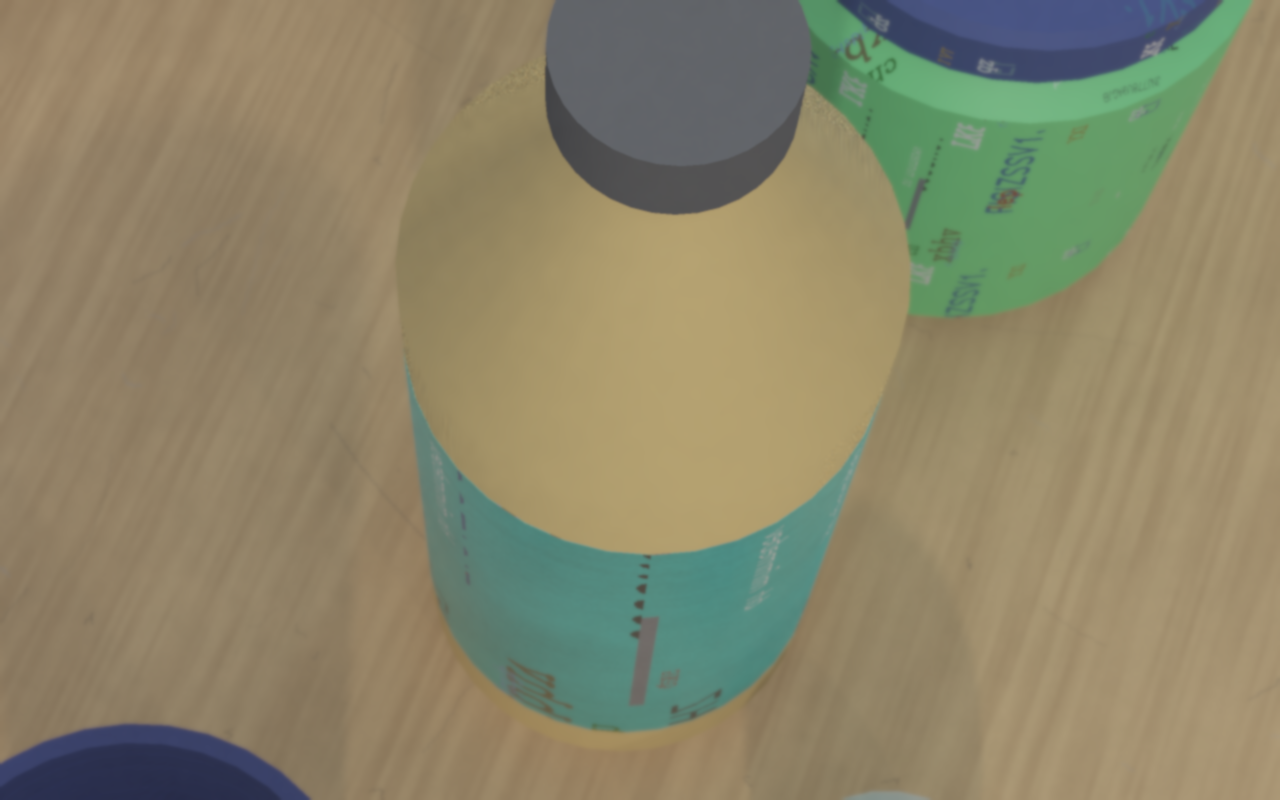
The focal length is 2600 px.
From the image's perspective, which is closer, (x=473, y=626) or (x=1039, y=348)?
(x=473, y=626)

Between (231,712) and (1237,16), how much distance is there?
21.4cm

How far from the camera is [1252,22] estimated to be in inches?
20.81

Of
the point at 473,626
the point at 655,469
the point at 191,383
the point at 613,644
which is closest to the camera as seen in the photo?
the point at 655,469

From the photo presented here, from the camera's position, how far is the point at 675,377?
32.4 centimetres

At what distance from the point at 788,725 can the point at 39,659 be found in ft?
0.45

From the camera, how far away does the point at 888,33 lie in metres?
0.41

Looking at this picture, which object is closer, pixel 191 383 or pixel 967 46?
pixel 967 46

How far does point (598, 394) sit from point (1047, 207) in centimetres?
15.1

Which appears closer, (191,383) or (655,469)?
(655,469)

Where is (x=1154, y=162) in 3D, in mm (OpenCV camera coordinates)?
(91, -42, 462)

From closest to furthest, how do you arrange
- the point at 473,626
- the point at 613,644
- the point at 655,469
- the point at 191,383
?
the point at 655,469 < the point at 613,644 < the point at 473,626 < the point at 191,383

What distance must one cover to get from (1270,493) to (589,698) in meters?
0.14

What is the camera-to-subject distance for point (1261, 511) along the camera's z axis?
0.49 metres

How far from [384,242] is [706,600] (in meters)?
0.15

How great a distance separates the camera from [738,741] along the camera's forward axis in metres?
0.47

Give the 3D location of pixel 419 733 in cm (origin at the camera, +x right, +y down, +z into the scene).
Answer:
(-4.0, 6.0, 47.0)

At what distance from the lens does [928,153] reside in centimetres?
43.4

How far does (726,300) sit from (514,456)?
1.55 inches

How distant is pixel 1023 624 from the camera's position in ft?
1.58

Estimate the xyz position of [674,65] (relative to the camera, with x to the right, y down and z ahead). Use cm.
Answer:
(0.4, -3.8, 29.2)

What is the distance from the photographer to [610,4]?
29.4 centimetres

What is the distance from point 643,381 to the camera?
32.4 centimetres
